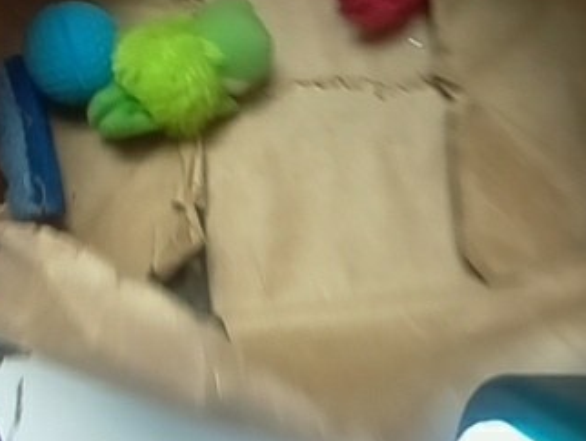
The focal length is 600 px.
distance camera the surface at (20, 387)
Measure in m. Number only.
0.232
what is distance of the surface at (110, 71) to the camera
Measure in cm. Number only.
22.5
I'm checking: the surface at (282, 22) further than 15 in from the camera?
no
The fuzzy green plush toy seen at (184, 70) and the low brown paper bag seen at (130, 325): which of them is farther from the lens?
fuzzy green plush toy
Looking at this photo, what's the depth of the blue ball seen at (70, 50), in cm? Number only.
21.7
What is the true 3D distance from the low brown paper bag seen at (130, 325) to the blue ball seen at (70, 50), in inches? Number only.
5.5
